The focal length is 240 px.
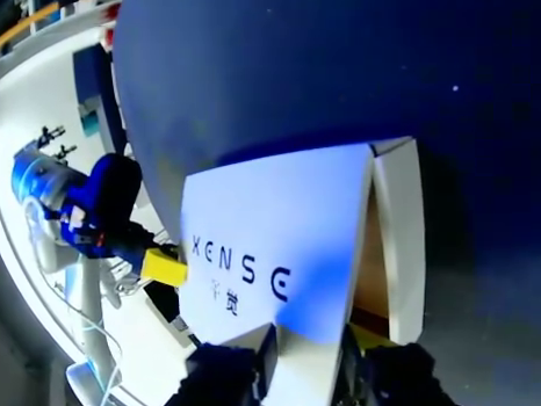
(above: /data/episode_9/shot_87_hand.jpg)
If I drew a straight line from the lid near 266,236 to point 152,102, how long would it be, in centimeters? 34.2 centimeters
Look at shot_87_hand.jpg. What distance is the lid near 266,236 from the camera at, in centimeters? 13.1 centimeters
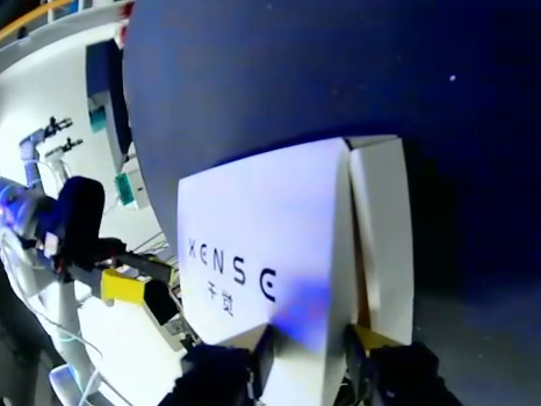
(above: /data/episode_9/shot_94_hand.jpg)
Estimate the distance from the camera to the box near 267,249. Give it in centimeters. 11.6 centimeters
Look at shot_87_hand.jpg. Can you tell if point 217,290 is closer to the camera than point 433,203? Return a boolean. false
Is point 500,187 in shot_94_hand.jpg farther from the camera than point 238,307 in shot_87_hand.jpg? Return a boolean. false
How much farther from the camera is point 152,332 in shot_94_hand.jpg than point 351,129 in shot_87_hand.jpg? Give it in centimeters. 266.4 centimeters
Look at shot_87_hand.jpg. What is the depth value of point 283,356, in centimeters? 11.0 centimeters
